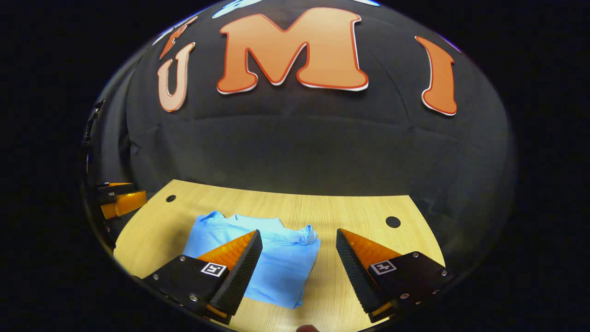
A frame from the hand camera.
Report the point-to-point distance between the spot at pixel (350, 271) and the spot at pixel (288, 155). In millimetres, please. Digits only.
=> 349
Which of the spot at pixel (183, 228) and the spot at pixel (350, 271) is the camera farther from?
=> spot at pixel (183, 228)
Looking at this photo, what's the depth of the spot at pixel (246, 272)? In millimetres, please. Digits only.
=> 82
Depth estimate for the spot at pixel (288, 130), please. In millimetres, please. Digits only.
=> 351
From where this photo was taken, how far away is the spot at pixel (288, 155)? In millimetres, please. Digits only.
=> 399
